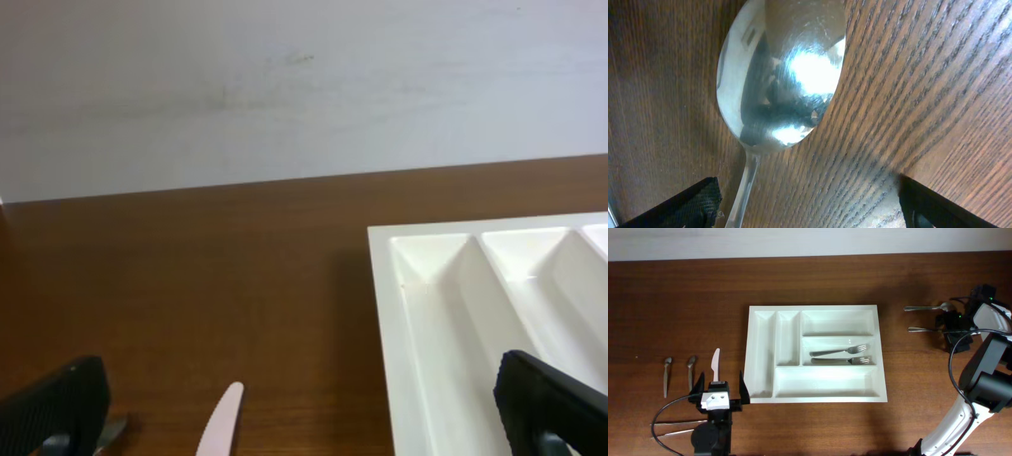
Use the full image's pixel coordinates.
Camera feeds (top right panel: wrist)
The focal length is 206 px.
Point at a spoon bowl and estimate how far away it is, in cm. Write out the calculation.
Pixel: (781, 70)
Edges: (717, 77), (839, 77)
Apparent span = 839 - 717 = 122 px
Physical span ≈ 4.2 cm
Distance from the camera = focal length · physical span / apparent span = 206 · 4.2 / 122 = 7.1 cm
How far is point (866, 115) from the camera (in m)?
0.08
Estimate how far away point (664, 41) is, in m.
0.08
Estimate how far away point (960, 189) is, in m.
0.09
